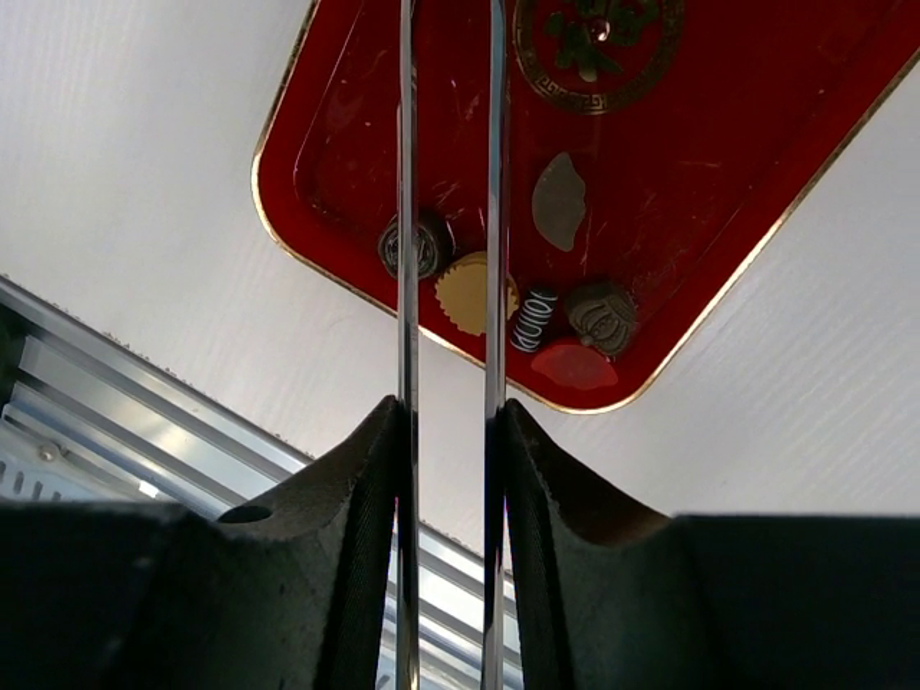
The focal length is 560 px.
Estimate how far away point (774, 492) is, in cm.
23.9
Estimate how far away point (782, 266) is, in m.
0.205
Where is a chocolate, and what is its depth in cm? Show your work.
Position in the image: (601, 308)
Opposite edges: (586, 286), (625, 350)
Span in pixels = √((625 − 586)² + (350 − 286)²) = 75 px
True span ≈ 2.8 cm
Depth = focal length × true span ÷ span in pixels = 560 × 2.8 ÷ 75 = 20.9 cm
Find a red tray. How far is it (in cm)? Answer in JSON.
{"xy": [733, 99], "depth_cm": 18.6}
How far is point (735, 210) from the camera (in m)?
0.198
